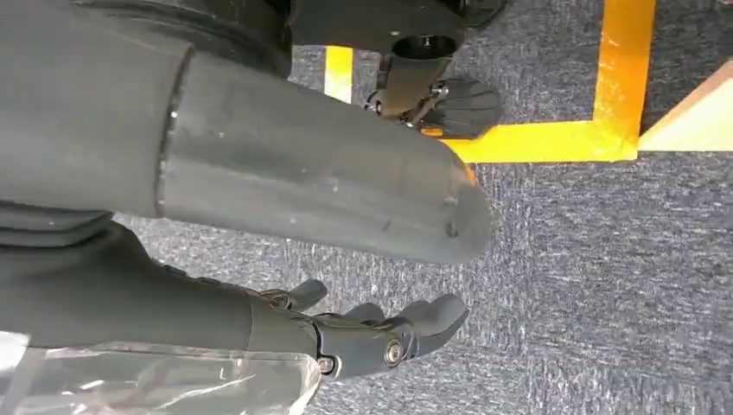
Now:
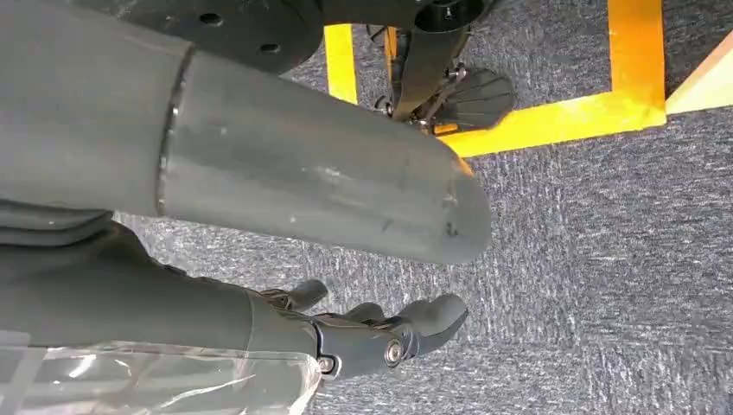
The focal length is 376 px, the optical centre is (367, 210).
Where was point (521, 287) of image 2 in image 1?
[481, 294]
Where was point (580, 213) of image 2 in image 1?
[545, 233]
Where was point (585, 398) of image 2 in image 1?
[524, 402]
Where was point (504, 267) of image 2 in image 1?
[468, 273]
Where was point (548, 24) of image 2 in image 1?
[543, 45]
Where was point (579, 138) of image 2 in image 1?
[555, 161]
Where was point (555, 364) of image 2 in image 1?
[501, 368]
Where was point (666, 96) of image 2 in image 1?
[640, 133]
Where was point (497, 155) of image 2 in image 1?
[477, 165]
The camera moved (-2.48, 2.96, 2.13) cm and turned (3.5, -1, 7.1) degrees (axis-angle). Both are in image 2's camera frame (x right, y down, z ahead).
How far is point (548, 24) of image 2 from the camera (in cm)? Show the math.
Match in image 1: (543, 45)
Lens distortion: small
Without the rotation = (543, 45) rotated by (-3.5, 1, -7.1) degrees = (526, 50)
Parallax in y = 50 - 24 = 26 px
Pixels from centre = 50 - 210 = -160 px
Depth = (focal length * move down - pixels from centre * move ahead) / parallax = (376 * 2.96 - (-160) * 2.13) / 26 = (1112.96 - (-340.8)) / 26 = 1453.76 / 26 = 55.9 cm
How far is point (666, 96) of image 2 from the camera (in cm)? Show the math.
Match in image 1: (640, 133)
Lens distortion: small
Without the rotation = (640, 133) rotated by (-3.5, 1, -7.1) degrees = (636, 122)
Parallax in x = 636 - 666 = -30 px
Pixels from centre = 636 - 367 = 269 px
Depth = (focal length * move right - pixels from centre * move ahead) / parallax = (376 * (-2.48) - 269 * 2.13) / (-30) = (-932.48 - 572.97) / (-30) = -1505.45 / (-30) = 50.2 cm
